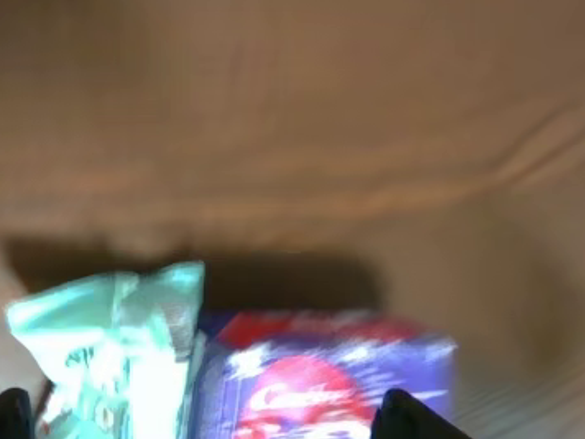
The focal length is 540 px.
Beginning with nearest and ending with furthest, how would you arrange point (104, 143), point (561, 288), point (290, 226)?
point (104, 143)
point (290, 226)
point (561, 288)

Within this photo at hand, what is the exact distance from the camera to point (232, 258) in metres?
0.252

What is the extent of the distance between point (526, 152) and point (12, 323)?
332 millimetres

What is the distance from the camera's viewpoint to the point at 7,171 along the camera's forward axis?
0.191 metres

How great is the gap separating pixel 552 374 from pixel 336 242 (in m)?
0.223

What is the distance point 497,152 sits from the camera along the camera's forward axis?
0.361 m

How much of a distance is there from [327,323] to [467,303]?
0.150 m

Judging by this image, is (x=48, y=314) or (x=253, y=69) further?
(x=253, y=69)

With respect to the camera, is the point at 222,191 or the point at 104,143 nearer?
the point at 104,143

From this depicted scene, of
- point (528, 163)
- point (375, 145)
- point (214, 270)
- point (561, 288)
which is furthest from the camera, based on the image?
point (561, 288)

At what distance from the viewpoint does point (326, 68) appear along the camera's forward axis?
28.0cm

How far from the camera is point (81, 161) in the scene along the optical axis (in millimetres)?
208

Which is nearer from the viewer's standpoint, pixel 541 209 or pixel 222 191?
pixel 222 191

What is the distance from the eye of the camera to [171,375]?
0.186 meters

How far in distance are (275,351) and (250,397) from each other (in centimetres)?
1.9

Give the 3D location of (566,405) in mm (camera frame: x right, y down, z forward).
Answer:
(196, 135, 420)

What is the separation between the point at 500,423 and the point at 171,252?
266 mm

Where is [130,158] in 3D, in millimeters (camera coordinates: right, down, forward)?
(-69, -26, 220)

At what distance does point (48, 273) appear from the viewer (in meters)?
0.202

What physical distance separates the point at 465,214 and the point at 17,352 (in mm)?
266

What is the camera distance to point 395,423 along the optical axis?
0.294 feet

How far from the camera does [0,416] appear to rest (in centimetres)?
7.7

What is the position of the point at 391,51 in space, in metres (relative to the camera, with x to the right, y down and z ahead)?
(0.052, -0.091, 0.306)
